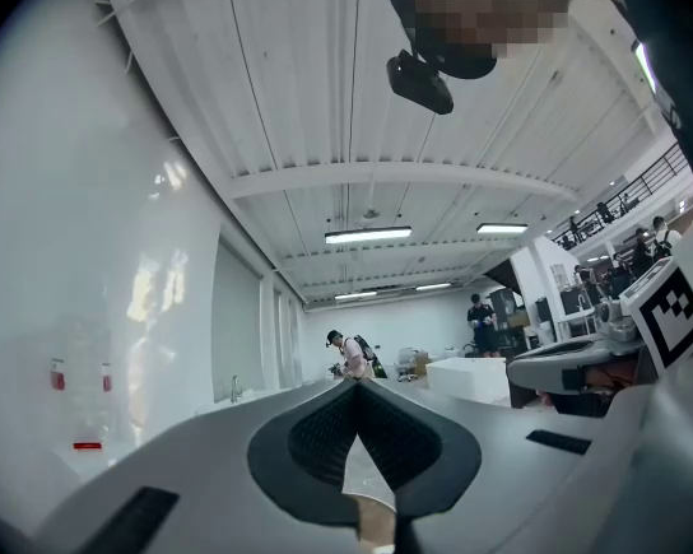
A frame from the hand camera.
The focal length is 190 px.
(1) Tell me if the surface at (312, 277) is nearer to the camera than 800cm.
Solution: Yes
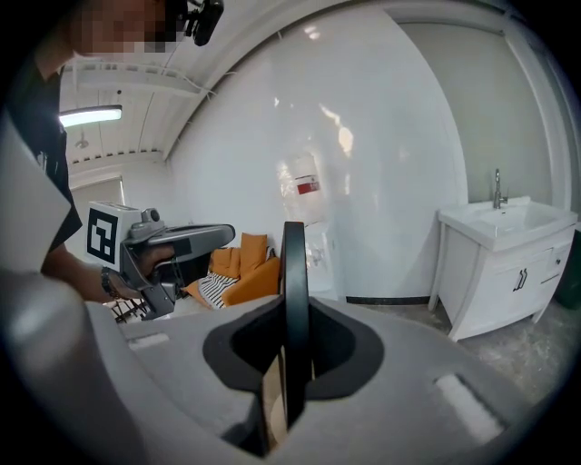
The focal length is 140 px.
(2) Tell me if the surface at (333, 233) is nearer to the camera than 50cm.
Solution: No
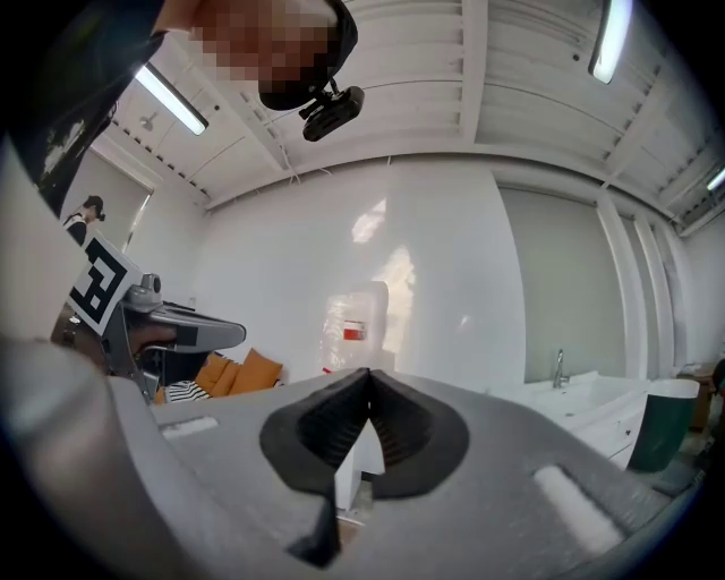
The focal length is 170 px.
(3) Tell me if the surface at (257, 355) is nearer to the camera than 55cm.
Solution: No
